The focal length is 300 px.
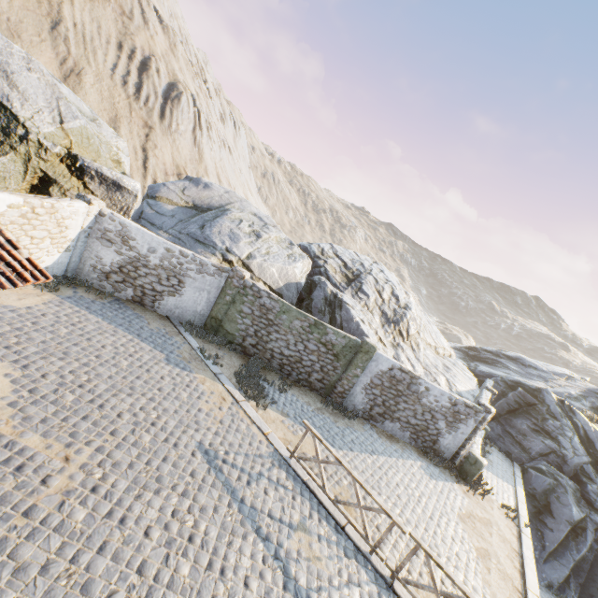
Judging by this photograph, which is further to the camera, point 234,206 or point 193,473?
point 234,206

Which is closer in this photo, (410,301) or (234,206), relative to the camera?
(234,206)

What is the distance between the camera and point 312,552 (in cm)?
654

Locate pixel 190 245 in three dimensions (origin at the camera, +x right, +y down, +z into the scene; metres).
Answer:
(-4.86, -2.40, 13.34)

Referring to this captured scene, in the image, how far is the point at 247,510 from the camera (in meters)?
6.64

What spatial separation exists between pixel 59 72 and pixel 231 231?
25076 millimetres

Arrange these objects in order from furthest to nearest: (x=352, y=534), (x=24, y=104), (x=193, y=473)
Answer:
(x=24, y=104) > (x=352, y=534) > (x=193, y=473)

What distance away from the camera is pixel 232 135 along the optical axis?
222ft

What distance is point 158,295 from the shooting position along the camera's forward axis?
1242 centimetres

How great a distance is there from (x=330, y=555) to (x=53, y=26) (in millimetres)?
41760

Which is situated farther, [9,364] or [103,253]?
[103,253]

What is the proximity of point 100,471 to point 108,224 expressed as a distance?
8890mm

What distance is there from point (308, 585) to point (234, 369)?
702cm

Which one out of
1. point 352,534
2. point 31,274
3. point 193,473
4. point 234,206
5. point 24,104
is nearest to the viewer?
point 31,274

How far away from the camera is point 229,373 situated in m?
11.3

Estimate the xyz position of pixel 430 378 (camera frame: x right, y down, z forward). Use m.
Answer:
(7.75, 4.72, 17.66)

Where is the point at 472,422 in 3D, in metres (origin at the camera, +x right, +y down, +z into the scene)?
(7.59, 5.42, 13.09)

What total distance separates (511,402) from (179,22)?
76166 millimetres

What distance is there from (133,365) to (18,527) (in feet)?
15.6

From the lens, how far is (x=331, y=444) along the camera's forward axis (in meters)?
10.5

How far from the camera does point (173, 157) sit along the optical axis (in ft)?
104

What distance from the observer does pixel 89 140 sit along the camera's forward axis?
42.7 ft

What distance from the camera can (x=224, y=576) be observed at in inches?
209
